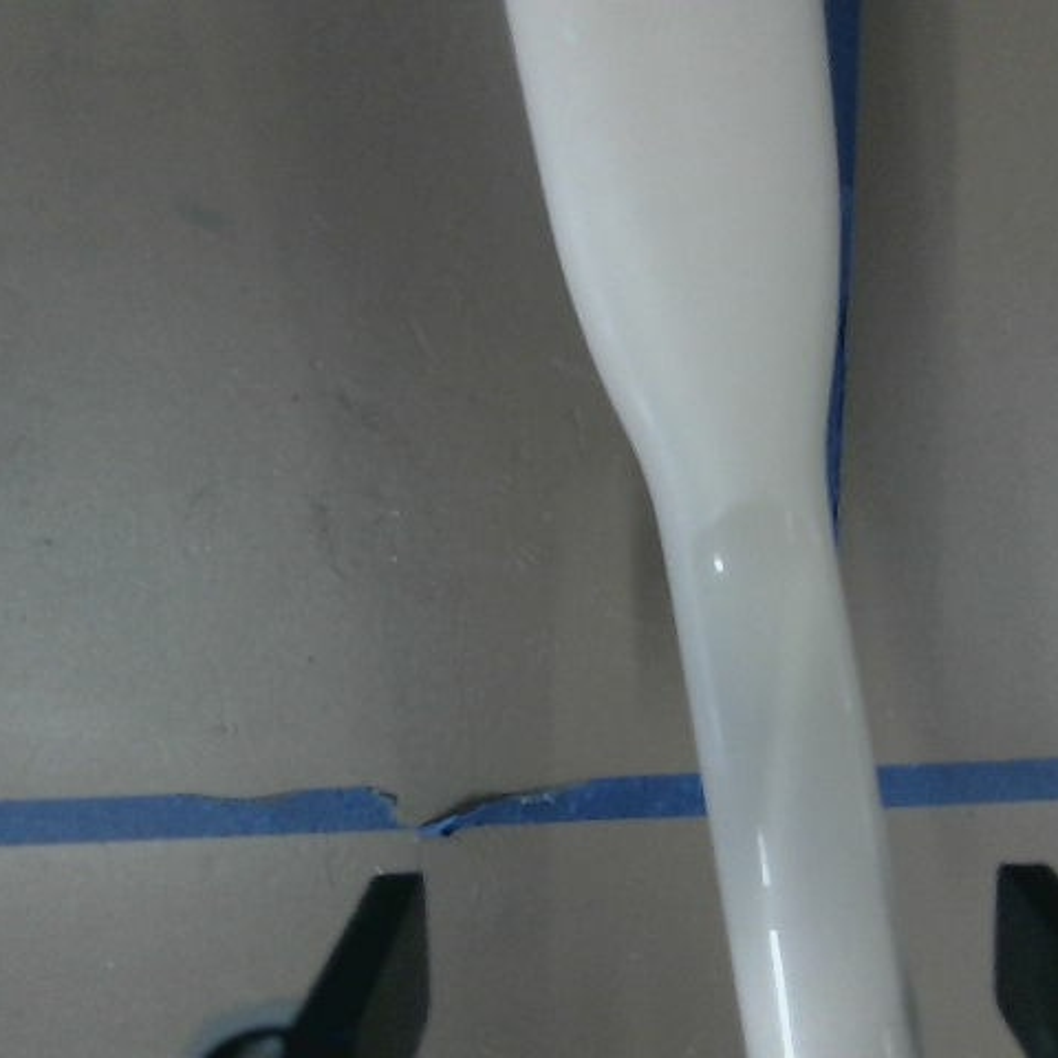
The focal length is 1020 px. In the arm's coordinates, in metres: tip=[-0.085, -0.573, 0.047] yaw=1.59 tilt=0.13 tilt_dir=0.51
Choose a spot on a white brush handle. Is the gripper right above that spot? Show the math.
White brush handle: at (677, 111)
Spot straight below the gripper: (708, 905)
Gap right in the image ≈ -0.006 m
Gap up in the image ≈ 0.115 m
Image right, in the arm's axes = (cos(yaw), sin(yaw)) = (cos(1.59), sin(1.59)) = (-0.019, 1.000)
Image up, in the arm's axes = (-sin(yaw), cos(yaw)) = (-1.000, -0.019)
Move = gap right × image right + gap up × image up = -0.006 × (-0.019, 1.000) + 0.115 × (-1.000, -0.019) = (-0.115, -0.008) m
New position = tip + move = (-0.085, -0.573) + (-0.115, -0.008) = (-0.200, -0.581) m
Distance to move = √((-0.115)² + (-0.008)²) = 0.115 m
Lined up (within 0.02 m)? 0.115 ≥ 0.02, so no
